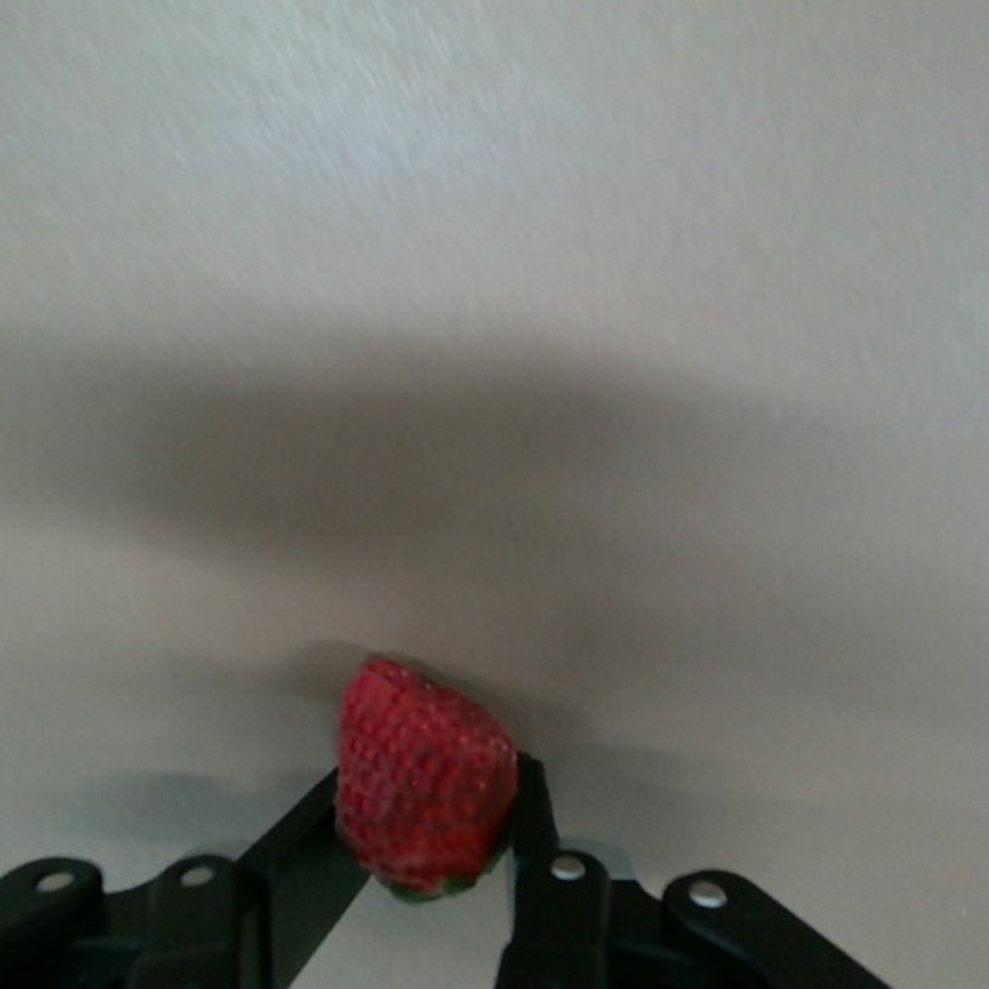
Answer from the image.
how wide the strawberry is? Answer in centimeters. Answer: 3.0 cm
